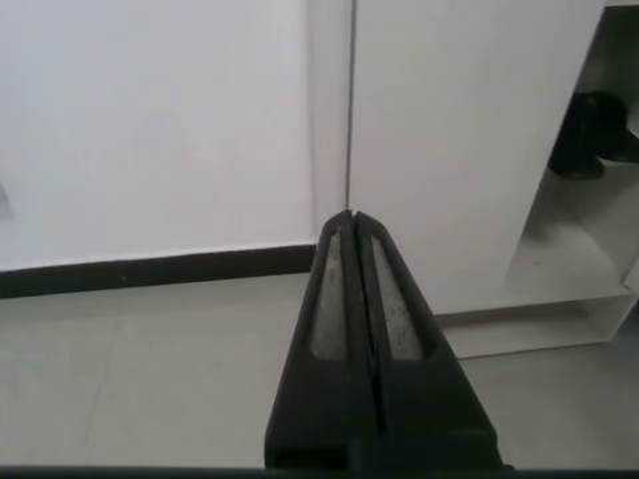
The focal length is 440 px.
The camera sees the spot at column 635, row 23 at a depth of 24.5 in.
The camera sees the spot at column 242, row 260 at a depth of 31.6 in.
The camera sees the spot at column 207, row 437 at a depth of 24.6 in.
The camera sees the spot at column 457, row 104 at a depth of 16.8 in.
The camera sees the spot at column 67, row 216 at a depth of 28.0 in.
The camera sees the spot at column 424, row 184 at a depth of 18.9 in.
